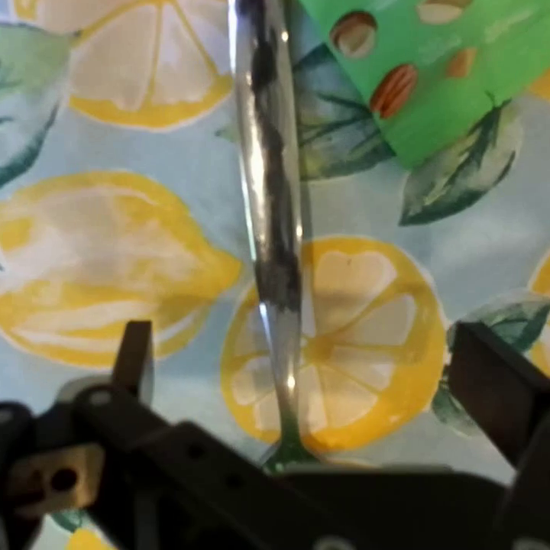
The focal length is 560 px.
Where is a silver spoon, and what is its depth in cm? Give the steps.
Position in the image: (274, 167)
Edge pixels: (249, 233), (302, 229)
Size in pixels = √((302 - 249)² + (233 - 229)²) = 53 px
True size ≈ 1.6 cm
Depth = focal length · true size / size in pixels = 560 · 1.6 / 53 = 16.9 cm
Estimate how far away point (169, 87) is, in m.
0.156
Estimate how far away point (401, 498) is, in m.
0.089
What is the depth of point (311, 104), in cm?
15.6
